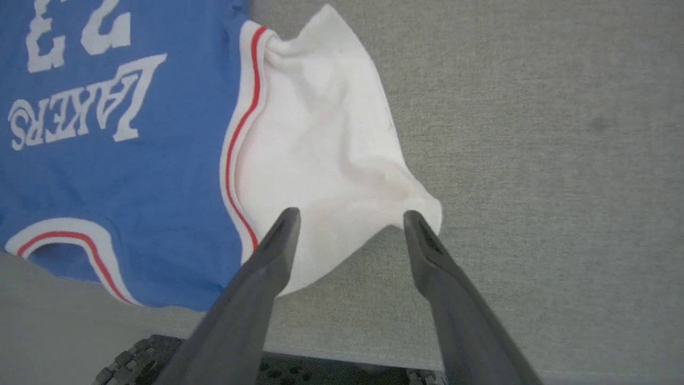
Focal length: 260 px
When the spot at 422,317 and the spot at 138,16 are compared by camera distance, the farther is the spot at 138,16.
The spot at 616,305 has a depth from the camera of 5.0in.
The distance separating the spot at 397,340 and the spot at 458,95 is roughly 5.6in.
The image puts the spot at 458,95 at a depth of 5.6in.
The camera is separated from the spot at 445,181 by 5.6in.
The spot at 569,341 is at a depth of 5.2in.
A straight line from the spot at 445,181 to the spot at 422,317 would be 3.0in long.
